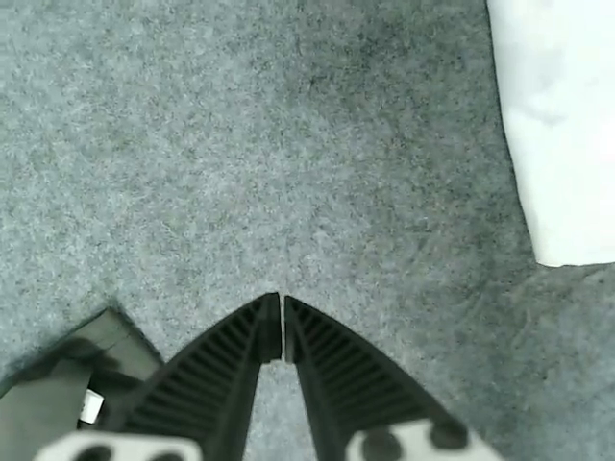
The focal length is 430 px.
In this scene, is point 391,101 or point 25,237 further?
point 25,237

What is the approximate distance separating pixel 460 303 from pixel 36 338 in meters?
0.236

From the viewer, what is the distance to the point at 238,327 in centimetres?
11.5

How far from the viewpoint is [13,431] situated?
215 millimetres

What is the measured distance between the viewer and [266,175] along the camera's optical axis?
22.0 centimetres

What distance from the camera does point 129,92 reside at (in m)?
0.215

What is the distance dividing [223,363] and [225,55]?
16.1 cm

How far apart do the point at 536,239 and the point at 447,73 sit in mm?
94

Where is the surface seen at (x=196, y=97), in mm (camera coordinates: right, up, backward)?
(-54, 66, -214)

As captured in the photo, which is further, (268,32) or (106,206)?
(106,206)

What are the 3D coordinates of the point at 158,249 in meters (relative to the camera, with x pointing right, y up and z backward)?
(-0.079, -0.009, -0.231)

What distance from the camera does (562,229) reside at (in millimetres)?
218

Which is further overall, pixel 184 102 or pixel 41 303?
pixel 41 303

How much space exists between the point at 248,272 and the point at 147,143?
83 mm

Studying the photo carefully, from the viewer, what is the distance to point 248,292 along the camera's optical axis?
0.233 m

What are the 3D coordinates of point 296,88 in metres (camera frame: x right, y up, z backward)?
(-0.005, 0.069, -0.211)

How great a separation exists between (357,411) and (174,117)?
7.02 inches

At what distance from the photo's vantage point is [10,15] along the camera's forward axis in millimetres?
211

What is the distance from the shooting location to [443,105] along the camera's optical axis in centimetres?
20.9

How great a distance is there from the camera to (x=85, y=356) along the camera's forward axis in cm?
23.9

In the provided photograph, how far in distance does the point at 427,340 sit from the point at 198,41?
192mm
